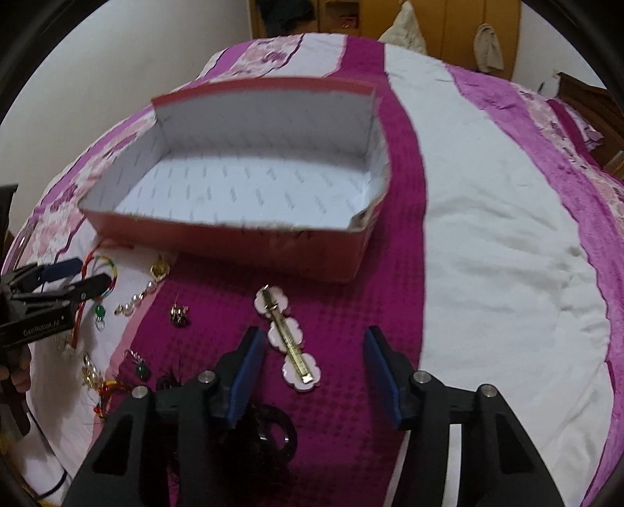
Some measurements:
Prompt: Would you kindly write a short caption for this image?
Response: A gripper reaches toward small accessories scattered beside an open box on a bed.

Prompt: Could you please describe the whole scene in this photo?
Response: An open, empty-looking box with a reddish outside and a white patterned inside sits on a bed covered in a purple, white and pink floral spread. Small jewellery-like items, including a clip with pale flower shapes, beads and colourful cords, lie in front of it. Black gripper jaws with blue tips reach in from the bottom, another gripper is at the left, and wooden furniture stands in the background.

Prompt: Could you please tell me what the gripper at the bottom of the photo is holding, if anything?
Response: Nothing appears to be held between its open jaws.

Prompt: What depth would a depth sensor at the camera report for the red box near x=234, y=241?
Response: Around 129 mm

